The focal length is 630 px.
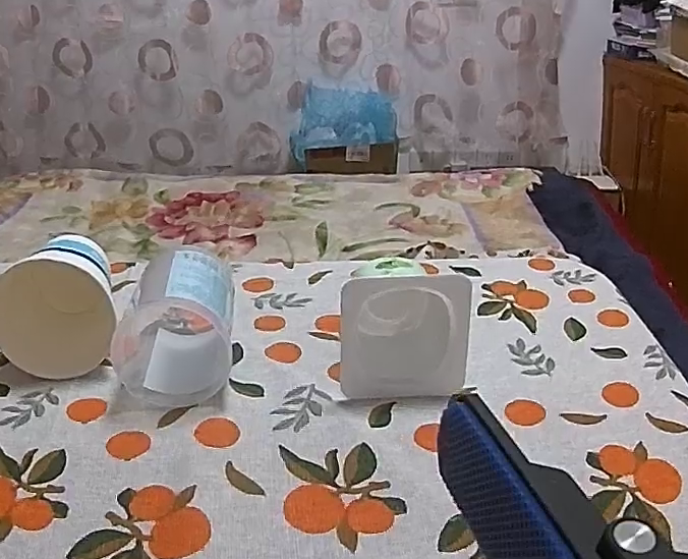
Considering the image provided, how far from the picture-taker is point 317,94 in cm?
211.6

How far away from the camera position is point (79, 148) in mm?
2161

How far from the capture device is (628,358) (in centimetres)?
33.3

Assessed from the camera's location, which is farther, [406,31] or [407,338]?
[406,31]

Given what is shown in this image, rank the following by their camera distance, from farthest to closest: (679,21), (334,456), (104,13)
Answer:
(104,13)
(679,21)
(334,456)

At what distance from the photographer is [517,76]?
2079 mm

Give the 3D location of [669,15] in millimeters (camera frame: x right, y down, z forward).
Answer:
(1067, -762, 1647)

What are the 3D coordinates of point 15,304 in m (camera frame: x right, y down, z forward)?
(-0.170, 0.016, 0.295)

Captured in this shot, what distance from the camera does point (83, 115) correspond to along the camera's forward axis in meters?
2.11

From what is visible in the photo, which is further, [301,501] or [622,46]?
[622,46]

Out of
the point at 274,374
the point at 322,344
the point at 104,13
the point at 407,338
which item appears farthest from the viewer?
the point at 104,13

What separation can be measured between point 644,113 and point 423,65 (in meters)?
0.79

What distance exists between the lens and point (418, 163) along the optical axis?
2208mm

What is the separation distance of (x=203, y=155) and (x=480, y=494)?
7.289 feet

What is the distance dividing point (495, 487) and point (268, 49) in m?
2.15

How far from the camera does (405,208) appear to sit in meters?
1.35

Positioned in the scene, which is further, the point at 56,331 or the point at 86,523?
the point at 56,331

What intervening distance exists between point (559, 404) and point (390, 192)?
3.800 feet

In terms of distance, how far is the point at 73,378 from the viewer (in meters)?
0.32

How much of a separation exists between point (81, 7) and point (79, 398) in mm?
2083

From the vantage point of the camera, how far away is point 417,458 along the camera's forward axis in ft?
0.89

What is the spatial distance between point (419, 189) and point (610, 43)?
121.7 cm

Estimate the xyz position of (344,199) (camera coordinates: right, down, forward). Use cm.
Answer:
(0.3, -17.8, 140.2)
